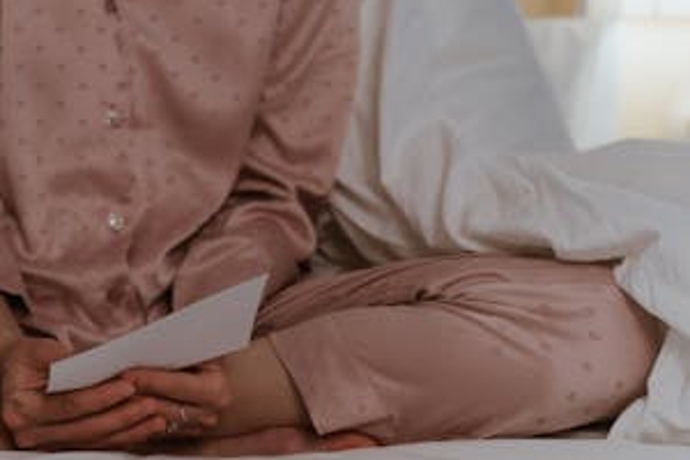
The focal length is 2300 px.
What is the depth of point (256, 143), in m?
1.911
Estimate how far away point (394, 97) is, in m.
1.917
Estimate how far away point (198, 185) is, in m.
1.872
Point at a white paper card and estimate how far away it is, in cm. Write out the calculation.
Location: (169, 339)
Edge pixels: (47, 389), (261, 300)
Apparent size = √((261 − 47)² + (389 − 300)²) = 232 px
Actual size ≈ 15.2 cm
Distance = focal length × actual size ÷ apparent size = 2300 × 15.2 ÷ 232 = 150.7 cm
